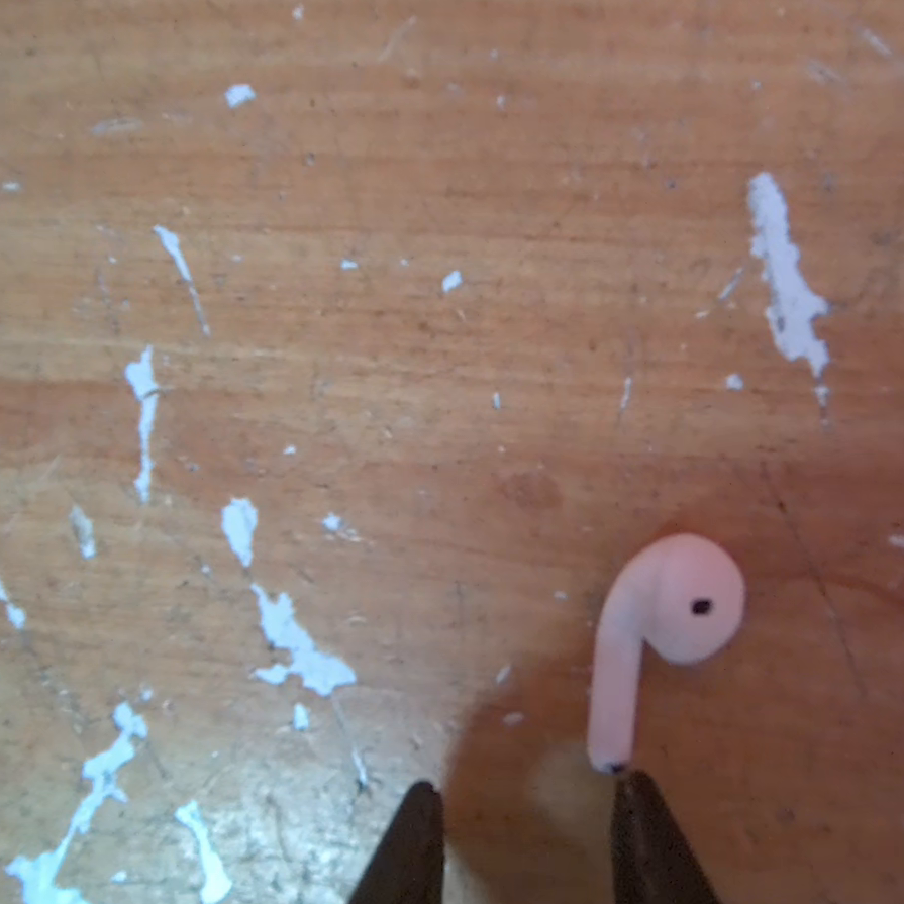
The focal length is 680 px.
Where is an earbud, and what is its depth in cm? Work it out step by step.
Location: (672, 606)
Opposite edges: (590, 708), (721, 550)
Span in the image = sqrt((721 - 590)**2 + (708 - 550)**2) = 205 px
Real span ~ 2.9 cm
Depth = focal length * real span / span in the image = 680 * 2.9 / 205 = 9.6 cm
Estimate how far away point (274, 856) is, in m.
0.104
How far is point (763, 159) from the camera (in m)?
0.102
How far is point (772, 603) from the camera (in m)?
0.097
